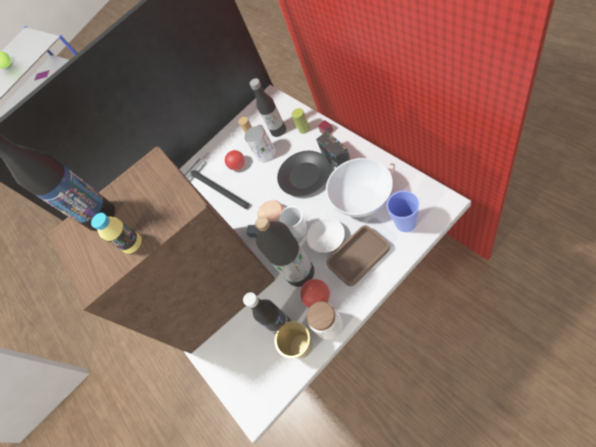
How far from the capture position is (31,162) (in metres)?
0.755

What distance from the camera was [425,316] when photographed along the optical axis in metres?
1.759

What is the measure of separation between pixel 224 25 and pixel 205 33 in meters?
0.075

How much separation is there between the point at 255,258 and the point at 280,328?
0.190 metres

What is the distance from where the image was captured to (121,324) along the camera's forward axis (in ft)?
3.053

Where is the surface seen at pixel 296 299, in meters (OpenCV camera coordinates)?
(-0.005, 0.212, 1.178)

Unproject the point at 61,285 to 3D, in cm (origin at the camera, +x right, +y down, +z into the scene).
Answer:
(-135.8, 35.7, 241.9)

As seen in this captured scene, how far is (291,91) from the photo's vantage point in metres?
2.625

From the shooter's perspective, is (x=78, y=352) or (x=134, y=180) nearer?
(x=134, y=180)

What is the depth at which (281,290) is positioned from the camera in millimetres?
1204

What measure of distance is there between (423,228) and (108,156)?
38.91 inches

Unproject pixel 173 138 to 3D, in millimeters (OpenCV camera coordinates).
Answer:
(-431, -296, 1462)

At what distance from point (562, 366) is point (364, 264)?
3.138 ft

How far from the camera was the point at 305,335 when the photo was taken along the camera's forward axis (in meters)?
1.112

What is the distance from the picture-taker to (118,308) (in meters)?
0.892

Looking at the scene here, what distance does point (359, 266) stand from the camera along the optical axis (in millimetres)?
1166

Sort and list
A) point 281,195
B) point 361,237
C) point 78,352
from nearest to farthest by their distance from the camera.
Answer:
point 361,237, point 281,195, point 78,352

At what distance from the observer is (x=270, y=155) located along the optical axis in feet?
4.677

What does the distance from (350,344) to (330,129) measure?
0.922 meters

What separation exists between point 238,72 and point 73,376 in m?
1.623

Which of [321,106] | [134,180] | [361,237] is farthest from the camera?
[321,106]

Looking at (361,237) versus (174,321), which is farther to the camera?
(361,237)

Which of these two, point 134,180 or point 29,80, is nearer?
point 134,180
